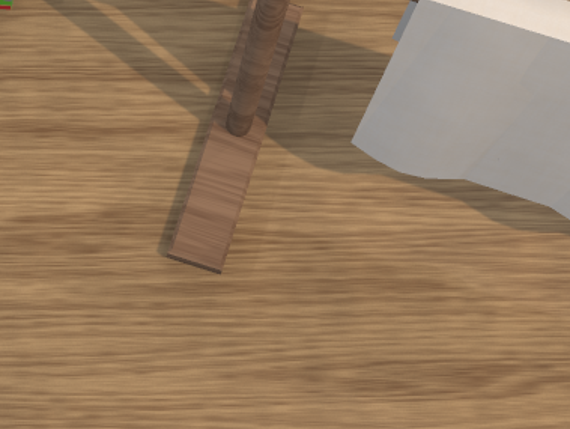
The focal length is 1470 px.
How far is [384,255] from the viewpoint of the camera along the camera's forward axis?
2.597 ft

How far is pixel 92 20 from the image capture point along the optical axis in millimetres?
811

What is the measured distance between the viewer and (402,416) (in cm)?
76.6

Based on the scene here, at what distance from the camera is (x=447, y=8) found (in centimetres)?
59.6

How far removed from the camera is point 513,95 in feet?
2.123

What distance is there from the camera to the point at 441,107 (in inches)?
26.33

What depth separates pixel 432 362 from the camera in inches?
30.58

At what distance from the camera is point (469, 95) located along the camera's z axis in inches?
25.72
